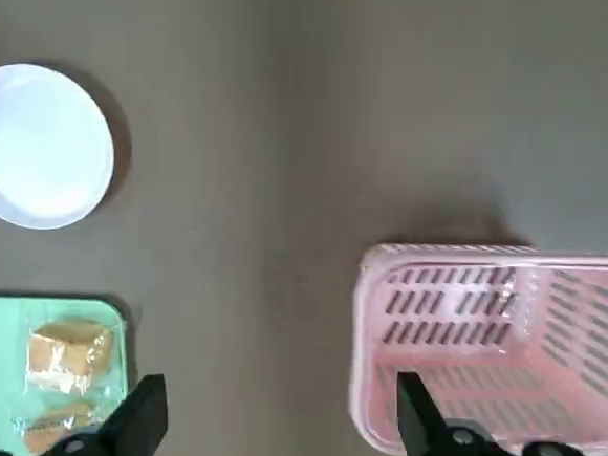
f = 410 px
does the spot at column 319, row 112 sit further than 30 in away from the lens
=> No.
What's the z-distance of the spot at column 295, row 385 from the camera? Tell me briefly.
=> I'd say 20.9 in.
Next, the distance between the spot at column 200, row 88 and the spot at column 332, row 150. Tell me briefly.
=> The distance is about 6.6 in.
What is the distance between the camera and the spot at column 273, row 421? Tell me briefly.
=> Somewhere near 21.3 in.
